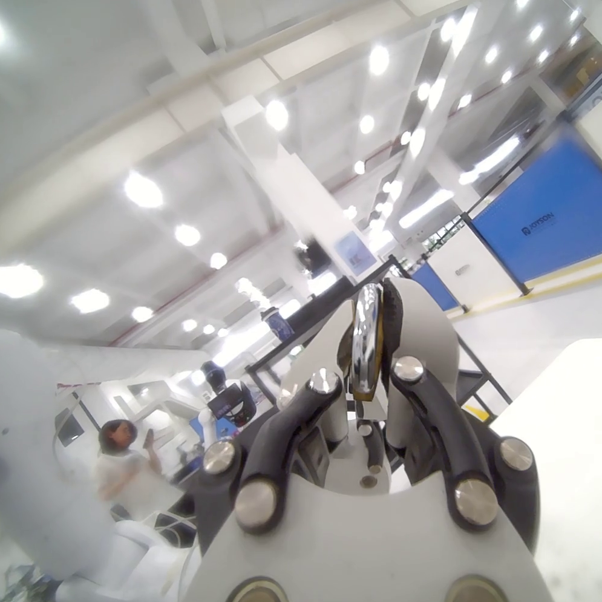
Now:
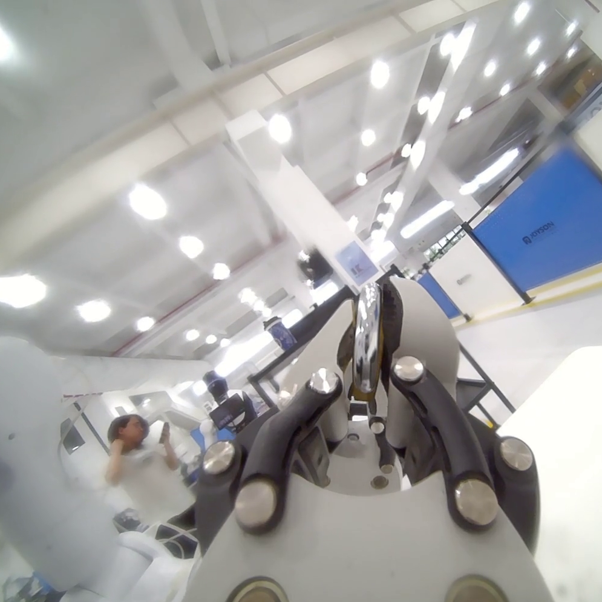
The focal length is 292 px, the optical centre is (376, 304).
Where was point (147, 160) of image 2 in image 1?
[142, 147]
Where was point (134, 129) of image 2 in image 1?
[127, 115]
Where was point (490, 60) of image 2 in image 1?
[492, 46]
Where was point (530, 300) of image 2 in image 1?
[528, 291]
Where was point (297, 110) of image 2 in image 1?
[294, 96]
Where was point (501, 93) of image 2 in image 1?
[502, 80]
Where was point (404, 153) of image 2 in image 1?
[403, 141]
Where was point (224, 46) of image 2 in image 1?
[219, 30]
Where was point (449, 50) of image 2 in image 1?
[450, 35]
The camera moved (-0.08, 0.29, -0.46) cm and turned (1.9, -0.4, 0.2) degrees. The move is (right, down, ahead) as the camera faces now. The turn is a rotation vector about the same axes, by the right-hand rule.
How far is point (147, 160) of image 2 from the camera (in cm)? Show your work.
In image 1: (142, 147)
Lens distortion: too large to triangulate
Estimated depth ≈ 280.3 cm
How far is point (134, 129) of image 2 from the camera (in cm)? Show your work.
In image 1: (127, 115)
Lens distortion: too large to triangulate
Estimated depth ≈ 273.7 cm
